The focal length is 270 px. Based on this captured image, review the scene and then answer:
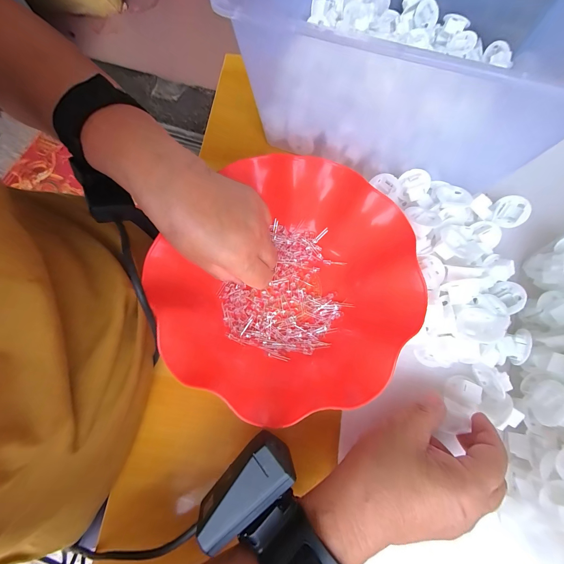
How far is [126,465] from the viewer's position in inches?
9.38

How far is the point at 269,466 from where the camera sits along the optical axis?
0.565 feet

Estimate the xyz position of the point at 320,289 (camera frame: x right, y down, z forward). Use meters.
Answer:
(0.041, 0.007, 0.287)

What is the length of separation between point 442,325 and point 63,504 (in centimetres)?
34.3

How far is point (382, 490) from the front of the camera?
0.545ft

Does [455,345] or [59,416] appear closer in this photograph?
[59,416]

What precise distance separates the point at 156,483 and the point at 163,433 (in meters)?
0.039

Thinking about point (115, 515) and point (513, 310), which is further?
point (513, 310)

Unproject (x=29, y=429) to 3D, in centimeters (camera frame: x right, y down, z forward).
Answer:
(-14.5, 8.4, 15.6)

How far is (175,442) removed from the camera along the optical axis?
0.246m

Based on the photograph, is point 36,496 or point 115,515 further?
point 115,515

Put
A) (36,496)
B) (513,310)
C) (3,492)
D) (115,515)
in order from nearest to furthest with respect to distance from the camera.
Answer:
(3,492) → (36,496) → (115,515) → (513,310)

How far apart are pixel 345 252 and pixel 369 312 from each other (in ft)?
0.232

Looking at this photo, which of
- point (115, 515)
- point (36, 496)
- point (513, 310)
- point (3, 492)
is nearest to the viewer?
point (3, 492)

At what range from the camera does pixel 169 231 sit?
20.4 centimetres

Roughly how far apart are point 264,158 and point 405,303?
19.0cm

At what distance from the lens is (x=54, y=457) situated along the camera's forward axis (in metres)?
0.180

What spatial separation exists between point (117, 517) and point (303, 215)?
0.321 m

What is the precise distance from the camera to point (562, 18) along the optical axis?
0.330 metres

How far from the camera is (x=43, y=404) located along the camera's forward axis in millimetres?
163

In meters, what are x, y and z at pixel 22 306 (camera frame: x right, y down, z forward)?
(-0.154, 0.015, 0.162)

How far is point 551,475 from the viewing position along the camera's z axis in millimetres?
192

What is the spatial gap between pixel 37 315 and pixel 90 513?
0.626 ft
